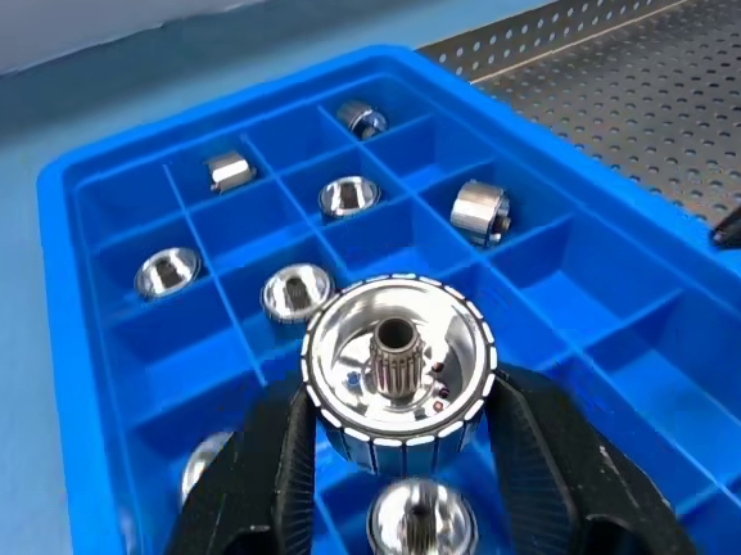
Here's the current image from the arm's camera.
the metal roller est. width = 3.7 centimetres
